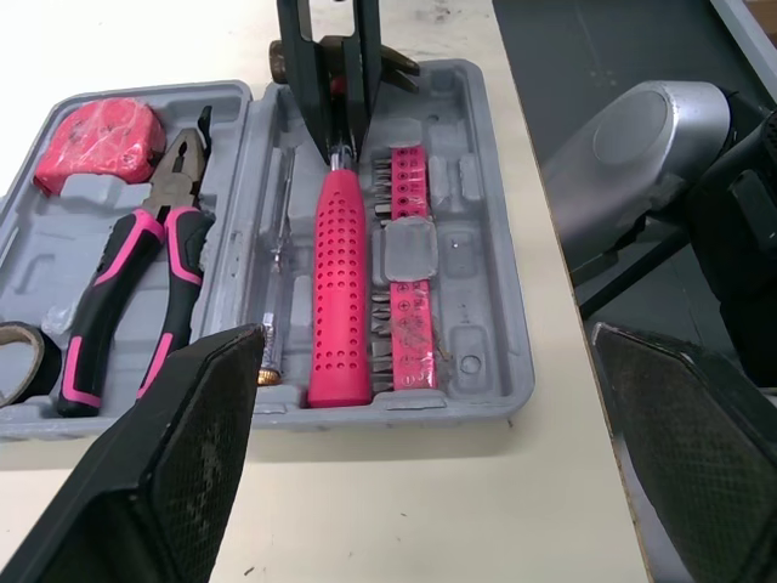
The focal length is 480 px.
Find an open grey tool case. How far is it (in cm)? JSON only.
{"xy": [474, 256], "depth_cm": 21.1}
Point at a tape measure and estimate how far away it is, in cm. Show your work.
Position in the image: (105, 128)
Edges: (44, 152), (165, 135)
Size in pixels = √((165 − 44)² + (152 − 135)²) = 122 px
True size ≈ 6.3 cm
Distance from the camera = focal length × true size ÷ size in pixels = 480 × 6.3 ÷ 122 = 24.8 cm
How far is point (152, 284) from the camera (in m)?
0.217
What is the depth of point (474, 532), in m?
0.165
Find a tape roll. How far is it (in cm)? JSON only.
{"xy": [24, 351], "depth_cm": 20.6}
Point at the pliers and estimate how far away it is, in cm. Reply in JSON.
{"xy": [132, 279], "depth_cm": 21.8}
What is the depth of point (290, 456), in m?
0.181
